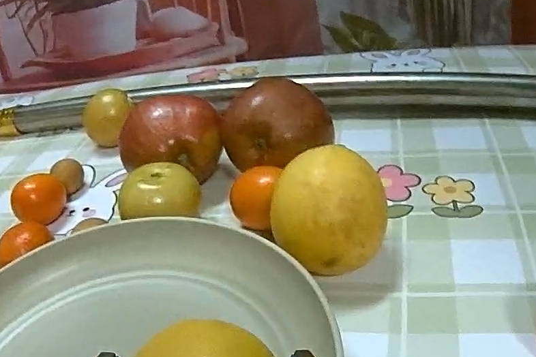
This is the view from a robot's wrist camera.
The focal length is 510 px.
Input: Of the two, the yellowish round fruit at (329,207) and the red apple at (169,127), which one is farther back? Answer in a sentence.
Output: The red apple is further.
Input: What's the grasp width for the yellowish round fruit at (329,207) in m? Tell me briefly.
Output: Probably around 0.052 meters.
